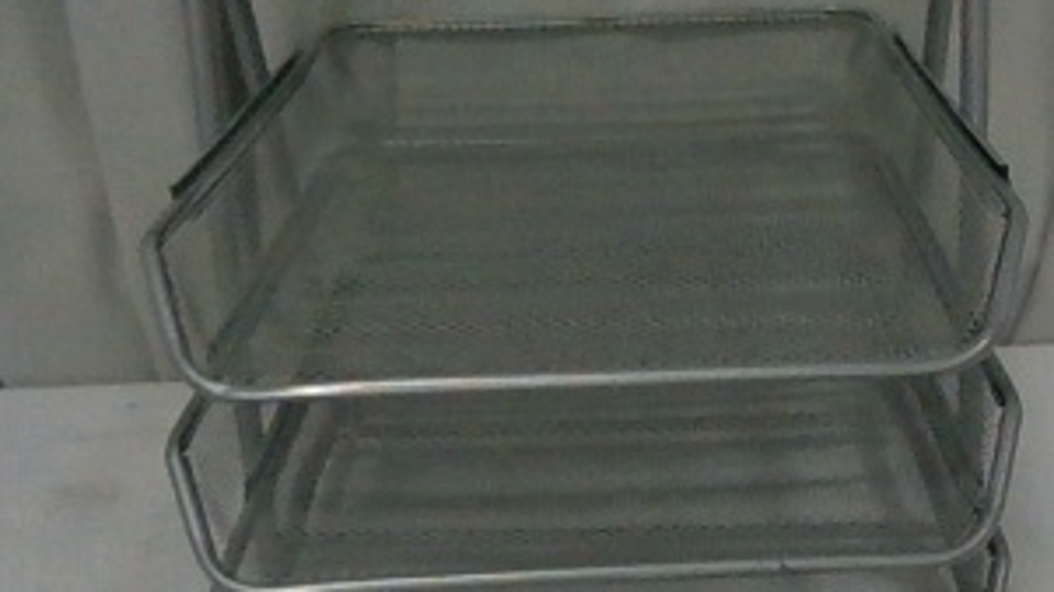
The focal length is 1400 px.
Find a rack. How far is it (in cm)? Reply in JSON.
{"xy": [632, 373], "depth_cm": 40.4}
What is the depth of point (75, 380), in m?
0.768
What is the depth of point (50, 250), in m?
0.717
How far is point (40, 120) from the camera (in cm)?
68.3
